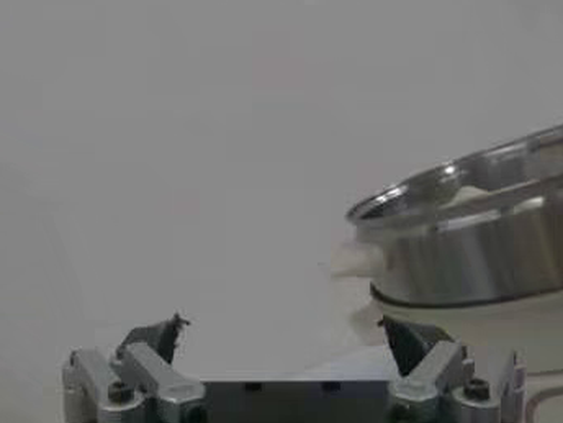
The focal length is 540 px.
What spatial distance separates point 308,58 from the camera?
0.729 meters

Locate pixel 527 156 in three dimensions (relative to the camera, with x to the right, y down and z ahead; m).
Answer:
(0.255, -0.057, 0.574)

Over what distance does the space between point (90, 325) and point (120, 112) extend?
0.277 m

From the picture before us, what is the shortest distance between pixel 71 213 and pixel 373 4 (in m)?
0.493

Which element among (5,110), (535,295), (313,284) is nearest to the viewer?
(535,295)

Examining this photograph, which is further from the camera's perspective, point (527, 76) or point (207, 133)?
point (527, 76)

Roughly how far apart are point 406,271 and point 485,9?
1.795 ft

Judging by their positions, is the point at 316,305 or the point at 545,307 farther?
the point at 316,305

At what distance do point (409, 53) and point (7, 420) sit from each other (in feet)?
2.390

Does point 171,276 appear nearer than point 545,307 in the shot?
No

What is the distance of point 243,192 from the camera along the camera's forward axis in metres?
0.719

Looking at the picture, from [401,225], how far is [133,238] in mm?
406

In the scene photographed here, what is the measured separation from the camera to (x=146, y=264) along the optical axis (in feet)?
2.290

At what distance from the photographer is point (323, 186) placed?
74.3cm

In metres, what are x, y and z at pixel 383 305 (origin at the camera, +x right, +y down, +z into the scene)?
(0.081, 0.075, 0.439)

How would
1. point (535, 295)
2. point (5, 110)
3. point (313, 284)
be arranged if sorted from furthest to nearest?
point (313, 284)
point (5, 110)
point (535, 295)

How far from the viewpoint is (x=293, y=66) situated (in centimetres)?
72.5

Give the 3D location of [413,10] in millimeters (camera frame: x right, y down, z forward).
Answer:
(183, -279, 762)

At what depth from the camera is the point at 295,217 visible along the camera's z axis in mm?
737

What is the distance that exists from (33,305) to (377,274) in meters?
0.465

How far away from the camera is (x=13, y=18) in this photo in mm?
644

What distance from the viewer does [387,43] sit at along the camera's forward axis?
754 mm

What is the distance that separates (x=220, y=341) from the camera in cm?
72.6
